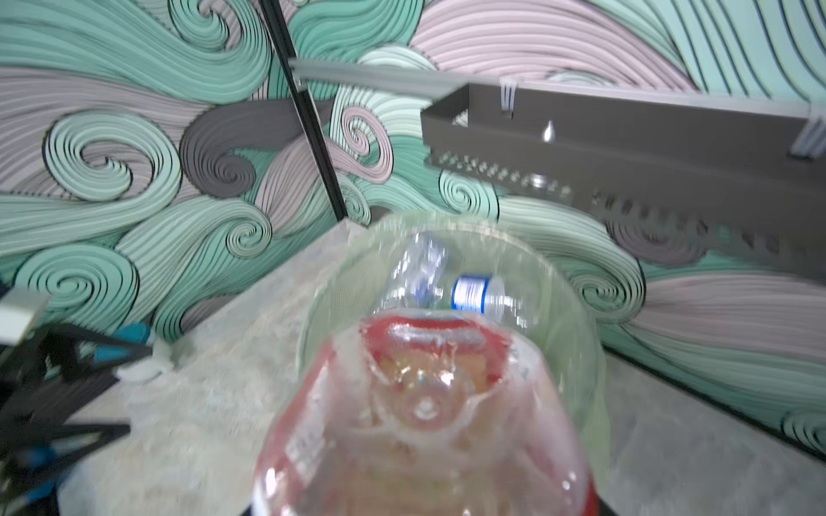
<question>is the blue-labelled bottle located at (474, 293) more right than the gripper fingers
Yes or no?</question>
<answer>Yes.</answer>
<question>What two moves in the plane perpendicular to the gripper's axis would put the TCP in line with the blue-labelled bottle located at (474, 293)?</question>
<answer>Aligning the claw with the blue-labelled bottle located at (474, 293) in the tool frame takes 0.061 metres right and 0.097 metres down.</answer>
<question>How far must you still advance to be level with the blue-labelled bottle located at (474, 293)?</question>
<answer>The approach depth from the fingertips to the blue-labelled bottle located at (474, 293) is about 0.217 metres.</answer>
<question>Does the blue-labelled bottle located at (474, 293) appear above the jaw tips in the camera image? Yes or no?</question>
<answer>Yes.</answer>
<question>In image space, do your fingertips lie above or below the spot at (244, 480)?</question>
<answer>In the photo, the fingertips are above the spot at (244, 480).</answer>
